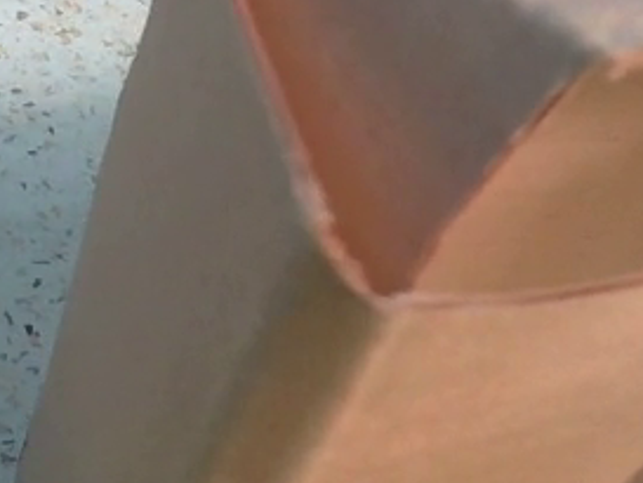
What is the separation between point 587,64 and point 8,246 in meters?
0.139

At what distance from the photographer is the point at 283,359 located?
52 mm

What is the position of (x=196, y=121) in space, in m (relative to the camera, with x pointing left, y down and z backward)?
(0.009, -0.009, -0.067)

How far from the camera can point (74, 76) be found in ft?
0.664

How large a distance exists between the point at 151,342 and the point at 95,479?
0.063 feet

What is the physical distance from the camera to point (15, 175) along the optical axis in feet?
0.574

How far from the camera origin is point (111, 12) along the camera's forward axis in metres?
0.223

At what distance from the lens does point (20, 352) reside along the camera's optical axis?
0.493 feet

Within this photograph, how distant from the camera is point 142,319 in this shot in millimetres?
72

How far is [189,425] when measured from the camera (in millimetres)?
62

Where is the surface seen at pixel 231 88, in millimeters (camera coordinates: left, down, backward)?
(6, -10, -62)

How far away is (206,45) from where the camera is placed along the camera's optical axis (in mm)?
66

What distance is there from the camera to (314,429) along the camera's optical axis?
5.3 centimetres

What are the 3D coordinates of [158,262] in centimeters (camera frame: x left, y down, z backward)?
(1.2, 0.2, -7.0)
